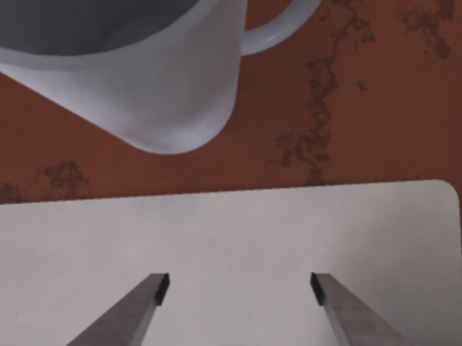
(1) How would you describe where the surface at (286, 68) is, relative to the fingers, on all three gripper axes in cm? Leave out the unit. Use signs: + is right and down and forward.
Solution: (2.8, -9.7, 7.1)
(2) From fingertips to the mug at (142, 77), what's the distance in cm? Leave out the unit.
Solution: 8.8
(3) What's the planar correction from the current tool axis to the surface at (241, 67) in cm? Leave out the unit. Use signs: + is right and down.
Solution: (0.1, -9.7)
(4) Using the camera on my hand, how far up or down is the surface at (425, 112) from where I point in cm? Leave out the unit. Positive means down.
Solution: -7.1
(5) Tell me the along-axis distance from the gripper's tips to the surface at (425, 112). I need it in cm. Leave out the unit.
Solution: 6.9
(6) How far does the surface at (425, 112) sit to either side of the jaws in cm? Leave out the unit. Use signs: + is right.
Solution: 11.8
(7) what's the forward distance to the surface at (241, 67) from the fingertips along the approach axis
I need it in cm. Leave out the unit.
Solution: 6.9
